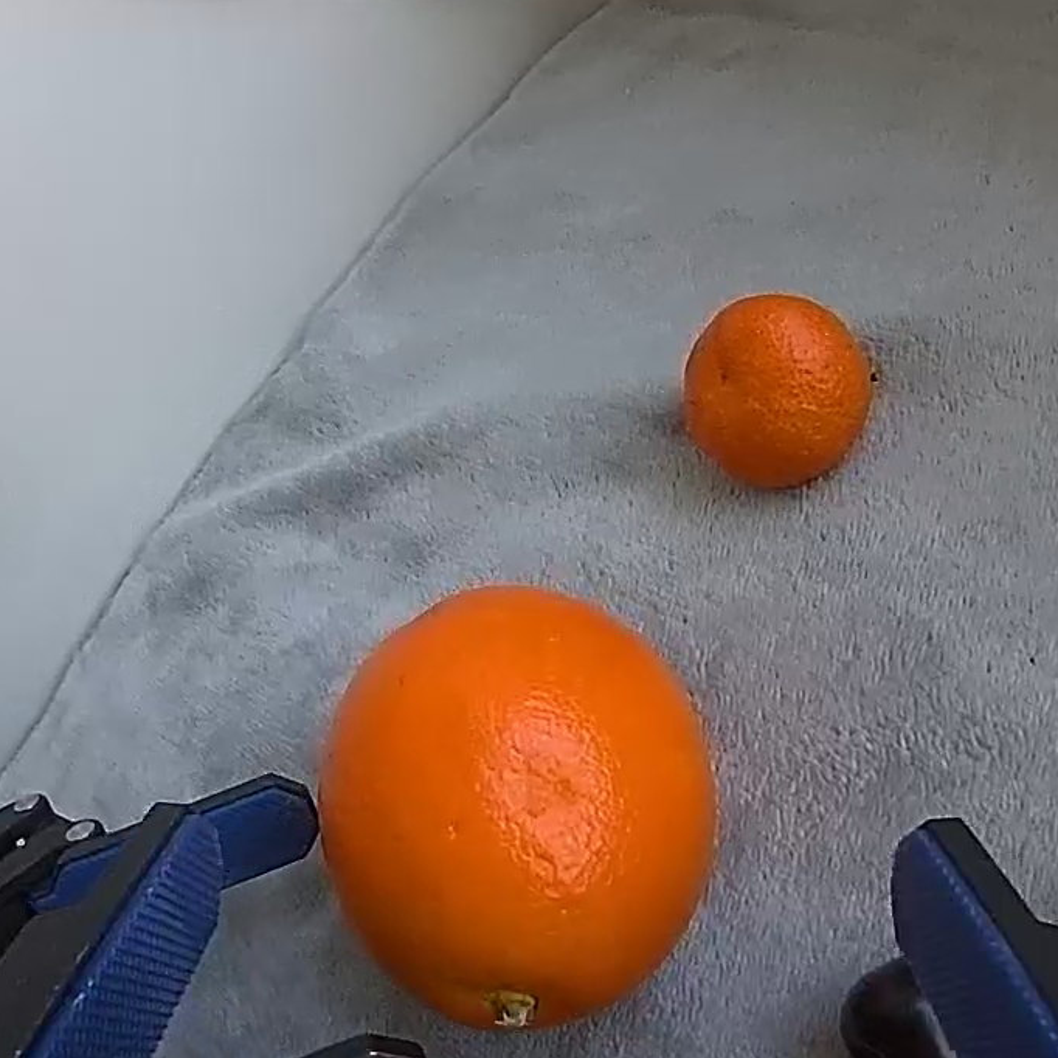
Q1. If you read the image row by row starting at the top edge, which of the orange seen at x=517, y=804 or the mandarin seen at x=776, y=391 comes up first?
A. the mandarin B. the orange
A1. A

Q2. If I poke the small dark fruit seen at x=881, y=1021 on its left side, will it slide toward the centre of the photo?
A. yes B. no
A2. B

Q3. If the orange seen at x=517, y=804 started tipping sideways toward the small dark fruit seen at x=881, y=1021, which side of the orange seen at x=517, y=804, left or right as the camera sees it, would need a brace?
A. left B. right
A3. B

Q4. Explaining to a person looking back at the camera: is the mandarin seen at x=776, y=391 on their left or right relative to the orange seen at x=517, y=804?
A. left B. right
A4. A

